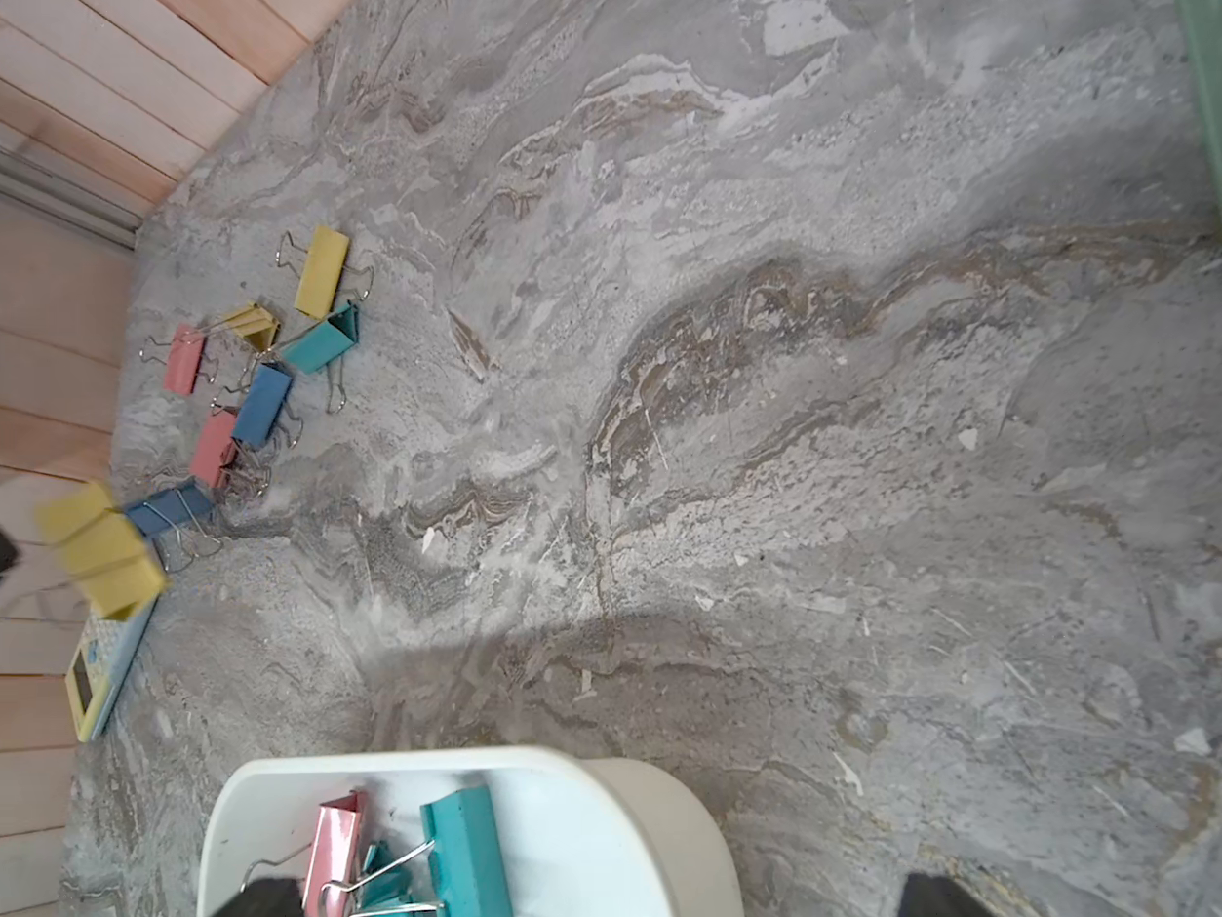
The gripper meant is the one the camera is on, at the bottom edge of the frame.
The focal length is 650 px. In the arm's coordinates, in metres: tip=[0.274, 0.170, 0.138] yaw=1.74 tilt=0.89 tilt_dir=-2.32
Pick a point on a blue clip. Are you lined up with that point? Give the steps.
Blue clip: pixel (268, 389)
Spot straight below the gripper: (870, 796)
Gap right in the image ≈ -0.367 m
Gap up in the image ≈ 0.207 m
Image right, in the arm's axes = (cos(yaw), sin(yaw)) = (cos(1.74), sin(1.74)) = (-0.168, 0.986)
Image up, in the arm's axes = (-sin(yaw), cos(yaw)) = (-0.986, -0.168)
Move = gap right × image right + gap up × image up = -0.367 × (-0.168, 0.986) + 0.207 × (-0.986, -0.168) = (-0.142, -0.397) m
New position = tip + move = (0.274, 0.170) + (-0.142, -0.397) = (0.132, -0.227) m
Length of the move = √((-0.142)² + (-0.397)²) = 0.422 m
Lined up (within 0.02 m)? 0.422 ≥ 0.02, so no
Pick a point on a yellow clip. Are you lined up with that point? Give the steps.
Yellow clip: pixel (327, 256)
Spot straight below the gripper: (870, 796)
Gap right in the image ≈ -0.310 m
Gap up in the image ≈ 0.278 m
Image right, in the arm's axes = (cos(yaw), sin(yaw)) = (cos(1.74), sin(1.74)) = (-0.168, 0.986)
Image up, in the arm's axes = (-sin(yaw), cos(yaw)) = (-0.986, -0.168)
Move = gap right × image right + gap up × image up = -0.310 × (-0.168, 0.986) + 0.278 × (-0.986, -0.168) = (-0.222, -0.352) m
New position = tip + move = (0.274, 0.170) + (-0.222, -0.352) = (0.052, -0.182) m
Length of the move = √((-0.222)² + (-0.352)²) = 0.416 m
Lined up (within 0.02 m)? 0.416 ≥ 0.02, so no
